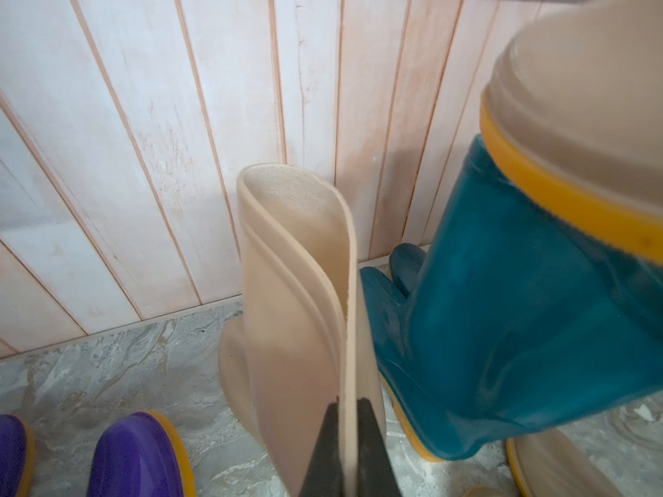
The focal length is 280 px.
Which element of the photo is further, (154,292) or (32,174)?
(154,292)

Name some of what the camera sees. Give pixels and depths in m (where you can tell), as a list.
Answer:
- standing beige boot (298,300)
- teal boots (517,322): 0.165 m

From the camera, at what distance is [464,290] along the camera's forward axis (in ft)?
0.647

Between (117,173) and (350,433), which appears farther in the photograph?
(117,173)

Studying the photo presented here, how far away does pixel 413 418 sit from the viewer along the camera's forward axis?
0.270 m

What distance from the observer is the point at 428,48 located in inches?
12.21

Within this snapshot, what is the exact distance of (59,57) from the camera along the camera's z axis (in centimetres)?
22.7

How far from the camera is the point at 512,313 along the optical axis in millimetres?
168

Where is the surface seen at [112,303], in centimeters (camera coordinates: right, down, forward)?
(-28.4, 6.8, 37.8)

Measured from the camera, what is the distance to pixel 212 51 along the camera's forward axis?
0.253 meters

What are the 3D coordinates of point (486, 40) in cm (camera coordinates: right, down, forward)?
(18.5, -23.2, 32.4)

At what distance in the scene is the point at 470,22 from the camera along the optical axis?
1.004 feet

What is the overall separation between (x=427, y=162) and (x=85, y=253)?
1.457ft

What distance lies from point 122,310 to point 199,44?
12.82 inches

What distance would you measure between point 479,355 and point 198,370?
0.310m

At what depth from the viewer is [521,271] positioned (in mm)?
159

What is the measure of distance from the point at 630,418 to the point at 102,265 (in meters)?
0.661
